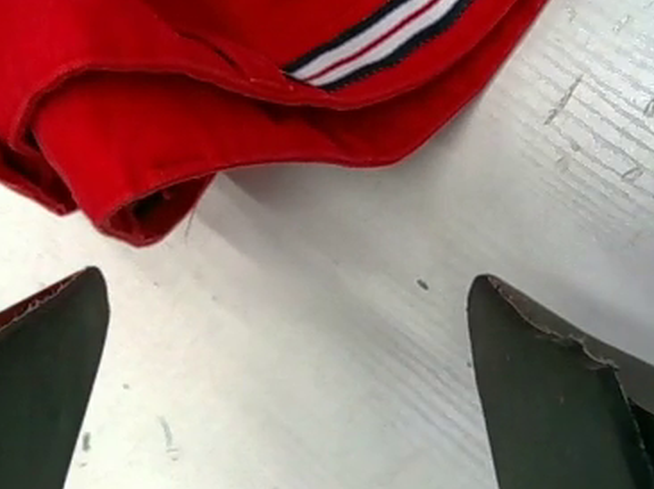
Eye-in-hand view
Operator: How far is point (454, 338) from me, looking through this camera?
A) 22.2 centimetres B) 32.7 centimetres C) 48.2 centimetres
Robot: A)
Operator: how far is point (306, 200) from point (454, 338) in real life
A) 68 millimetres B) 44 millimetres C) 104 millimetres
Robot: A)
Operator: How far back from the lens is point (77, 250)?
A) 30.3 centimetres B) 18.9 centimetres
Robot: A)
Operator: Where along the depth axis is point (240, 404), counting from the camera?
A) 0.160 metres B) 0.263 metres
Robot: B)
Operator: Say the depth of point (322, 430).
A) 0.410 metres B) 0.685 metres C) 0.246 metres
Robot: C)
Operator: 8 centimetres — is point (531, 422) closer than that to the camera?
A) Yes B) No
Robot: B)
